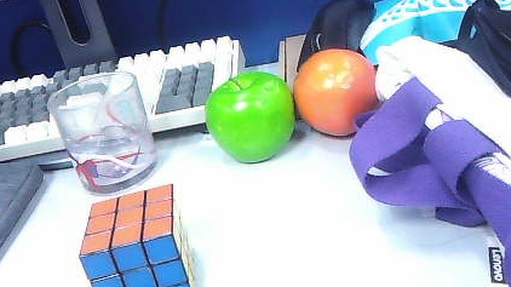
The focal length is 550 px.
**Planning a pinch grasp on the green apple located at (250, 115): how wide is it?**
Around 8.0cm across.

